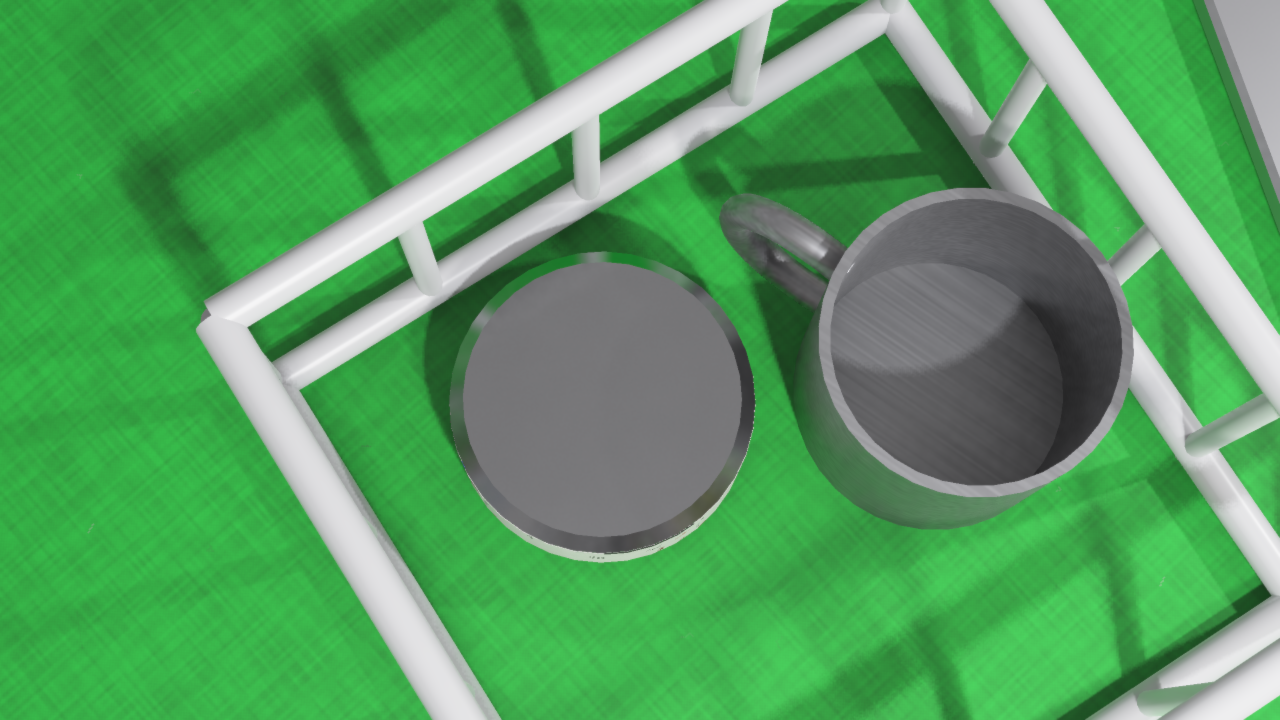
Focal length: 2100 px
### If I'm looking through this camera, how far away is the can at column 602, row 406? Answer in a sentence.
From the look of it, the can at column 602, row 406 is 0.578m from the camera.

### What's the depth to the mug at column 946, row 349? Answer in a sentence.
The mug at column 946, row 349 lies at roughly 0.614m from the camera.

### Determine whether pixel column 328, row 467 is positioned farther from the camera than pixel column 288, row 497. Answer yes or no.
No.

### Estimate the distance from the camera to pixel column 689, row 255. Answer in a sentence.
Pixel column 689, row 255 sits 0.623m from the camera.

